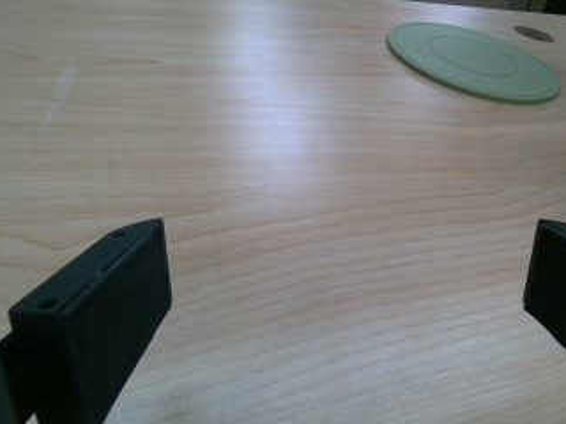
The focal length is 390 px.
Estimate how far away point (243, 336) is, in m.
0.132
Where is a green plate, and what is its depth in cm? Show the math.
Pixel: (462, 57)
Edge pixels: (390, 35), (558, 91)
Size in the image = sqrt((558 - 390)**2 + (91 - 35)**2) = 177 px
Real size ~ 15.4 cm
Distance from the camera = focal length * real size / size in the image = 390 * 15.4 / 177 = 33.9 cm
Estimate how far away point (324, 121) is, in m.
0.238
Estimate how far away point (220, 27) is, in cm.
31.7
